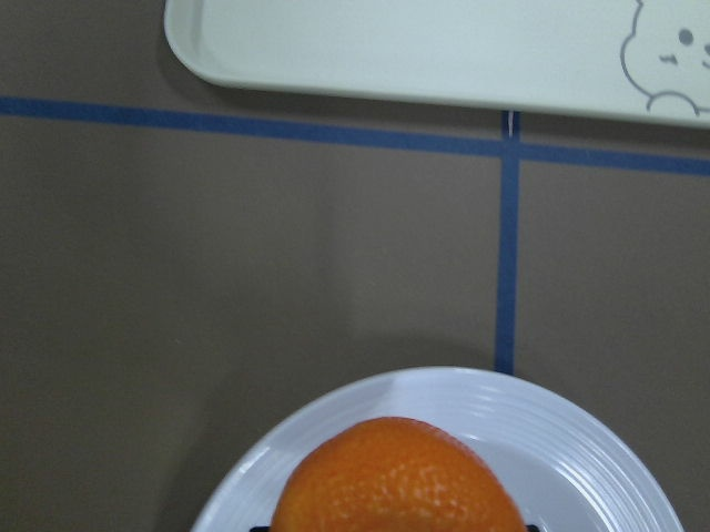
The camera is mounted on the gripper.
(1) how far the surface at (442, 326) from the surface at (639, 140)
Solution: 0.156 m
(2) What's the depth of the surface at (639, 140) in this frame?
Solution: 0.290 m
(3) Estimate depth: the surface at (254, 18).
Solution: 0.284 m
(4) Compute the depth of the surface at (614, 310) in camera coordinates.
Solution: 0.272 m
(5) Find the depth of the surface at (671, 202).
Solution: 0.285 m
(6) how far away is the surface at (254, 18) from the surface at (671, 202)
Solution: 0.252 m
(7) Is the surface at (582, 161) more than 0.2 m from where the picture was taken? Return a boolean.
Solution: True
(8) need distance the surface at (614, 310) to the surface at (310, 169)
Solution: 0.177 m
